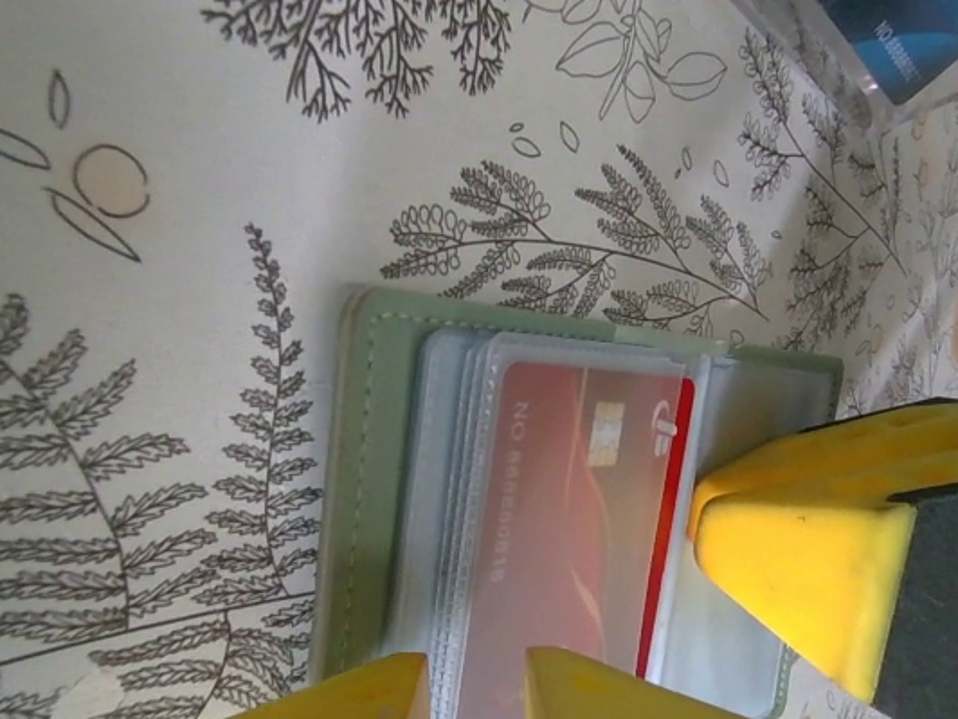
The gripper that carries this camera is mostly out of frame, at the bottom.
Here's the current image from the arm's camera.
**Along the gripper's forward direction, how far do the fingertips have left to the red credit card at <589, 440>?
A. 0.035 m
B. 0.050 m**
A

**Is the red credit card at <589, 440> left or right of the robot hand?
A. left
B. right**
B

